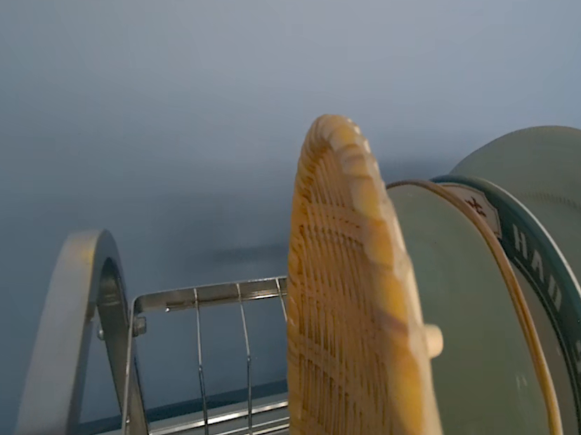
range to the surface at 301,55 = 343 mm
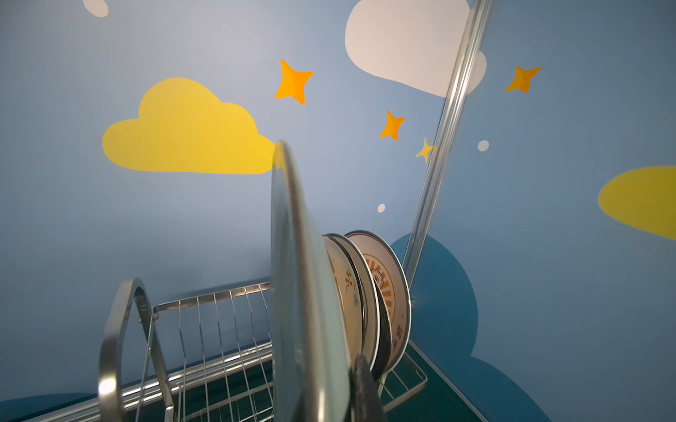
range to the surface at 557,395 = 490 mm
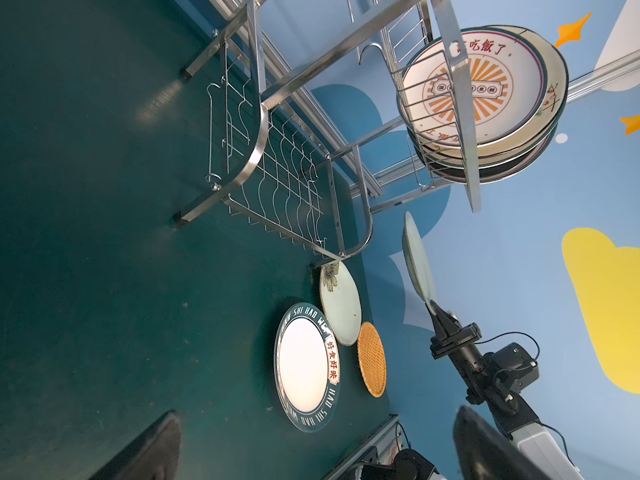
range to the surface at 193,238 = 340 mm
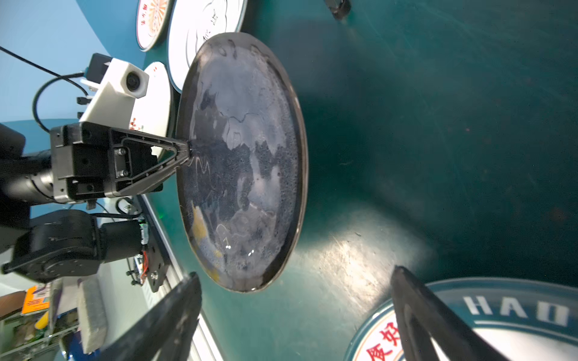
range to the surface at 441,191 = 126 mm
